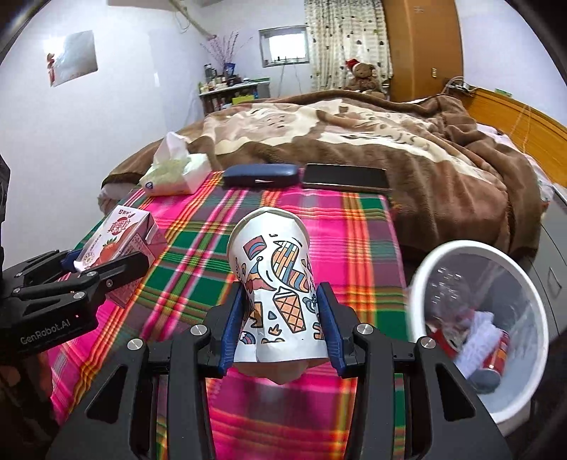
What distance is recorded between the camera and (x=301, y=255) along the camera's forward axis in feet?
0.357

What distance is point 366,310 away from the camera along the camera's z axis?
188 mm

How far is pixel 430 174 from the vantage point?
0.496 m

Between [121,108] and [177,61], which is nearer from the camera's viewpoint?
[121,108]

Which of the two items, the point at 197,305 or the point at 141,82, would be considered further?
the point at 141,82

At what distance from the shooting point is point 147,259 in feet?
0.447

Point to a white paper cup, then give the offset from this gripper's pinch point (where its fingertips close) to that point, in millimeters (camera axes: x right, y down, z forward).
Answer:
[276, 279], offset (-1, -17, -34)

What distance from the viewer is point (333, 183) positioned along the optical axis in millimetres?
353

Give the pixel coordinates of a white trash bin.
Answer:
(475, 318)

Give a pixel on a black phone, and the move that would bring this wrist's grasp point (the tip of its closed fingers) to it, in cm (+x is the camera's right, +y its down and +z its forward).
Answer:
(345,178), offset (11.7, -13.4, 22.9)

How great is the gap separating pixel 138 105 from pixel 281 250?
6.409 ft

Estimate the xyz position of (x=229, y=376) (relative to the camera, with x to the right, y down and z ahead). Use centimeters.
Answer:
(-4.1, 12.1, 15.5)

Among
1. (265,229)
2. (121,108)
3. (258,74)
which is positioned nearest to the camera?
(265,229)

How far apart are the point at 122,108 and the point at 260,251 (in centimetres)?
184.4

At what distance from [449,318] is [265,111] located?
4.622 feet

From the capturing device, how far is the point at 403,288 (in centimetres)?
19.9

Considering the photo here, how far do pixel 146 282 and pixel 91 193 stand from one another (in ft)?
4.605

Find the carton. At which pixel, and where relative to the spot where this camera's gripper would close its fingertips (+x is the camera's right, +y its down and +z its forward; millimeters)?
[120, 241], offset (-115, -32, -1)

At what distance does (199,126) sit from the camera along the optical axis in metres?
0.952

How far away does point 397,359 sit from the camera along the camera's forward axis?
62mm

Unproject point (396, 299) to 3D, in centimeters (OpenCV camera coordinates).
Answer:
(12.0, 6.5, 19.1)
